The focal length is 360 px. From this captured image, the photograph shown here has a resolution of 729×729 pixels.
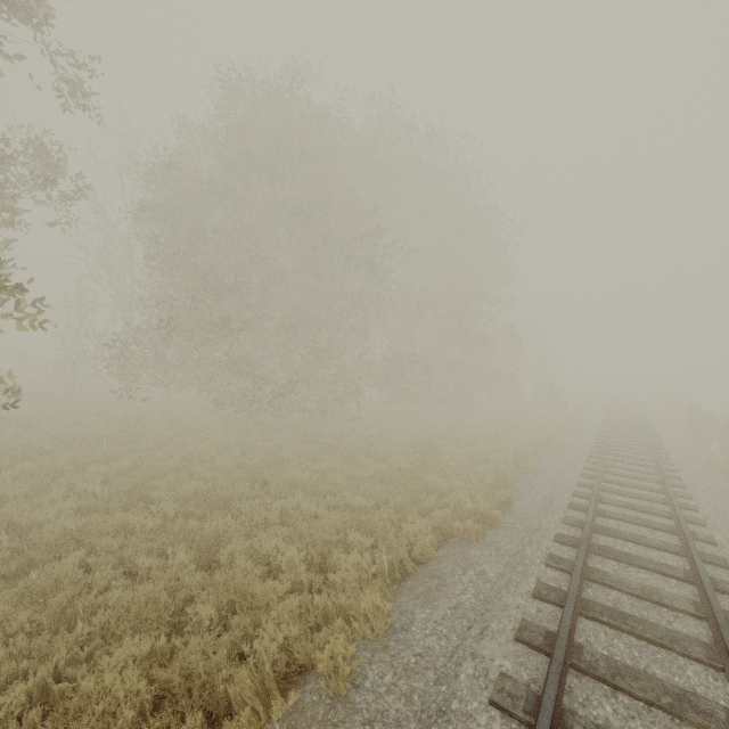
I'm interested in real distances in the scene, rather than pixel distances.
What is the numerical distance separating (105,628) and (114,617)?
151 millimetres

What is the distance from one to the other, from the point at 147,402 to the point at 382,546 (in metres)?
19.9

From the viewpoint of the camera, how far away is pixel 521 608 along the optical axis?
4.81 meters

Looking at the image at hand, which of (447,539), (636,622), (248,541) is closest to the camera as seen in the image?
(636,622)

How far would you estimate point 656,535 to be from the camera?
7.18 m

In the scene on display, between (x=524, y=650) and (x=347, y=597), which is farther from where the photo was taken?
(x=347, y=597)

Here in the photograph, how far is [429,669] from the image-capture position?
3.98 meters

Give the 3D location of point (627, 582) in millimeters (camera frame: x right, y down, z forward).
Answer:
(3928, 3263, 5453)

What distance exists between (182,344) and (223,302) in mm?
3590

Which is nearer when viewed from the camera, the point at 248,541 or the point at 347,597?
the point at 347,597

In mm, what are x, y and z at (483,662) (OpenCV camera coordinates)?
(1288, 3222, 3943)

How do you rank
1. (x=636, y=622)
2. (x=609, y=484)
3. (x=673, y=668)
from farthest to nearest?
(x=609, y=484)
(x=636, y=622)
(x=673, y=668)

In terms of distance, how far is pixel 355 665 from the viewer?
3764mm

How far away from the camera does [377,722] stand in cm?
337

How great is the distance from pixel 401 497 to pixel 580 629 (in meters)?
4.51

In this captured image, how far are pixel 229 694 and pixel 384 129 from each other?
22.4 metres

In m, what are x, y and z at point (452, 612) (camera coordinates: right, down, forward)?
(1.19, 3.33, 4.90)

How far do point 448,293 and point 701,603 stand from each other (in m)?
19.3

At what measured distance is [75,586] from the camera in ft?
16.8

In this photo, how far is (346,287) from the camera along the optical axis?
16391 mm

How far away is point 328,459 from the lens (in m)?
12.2

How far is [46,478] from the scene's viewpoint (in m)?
9.22
